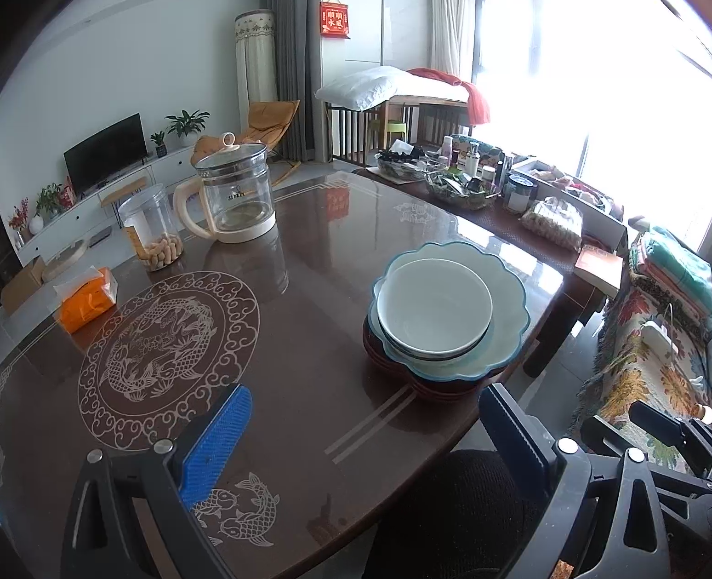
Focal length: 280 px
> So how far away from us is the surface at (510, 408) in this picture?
~8 centimetres.
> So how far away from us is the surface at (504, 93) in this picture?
~223 centimetres.
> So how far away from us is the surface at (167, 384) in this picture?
~30 centimetres.
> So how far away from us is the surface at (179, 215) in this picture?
~46 centimetres.
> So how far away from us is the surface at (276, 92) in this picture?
~220 centimetres.
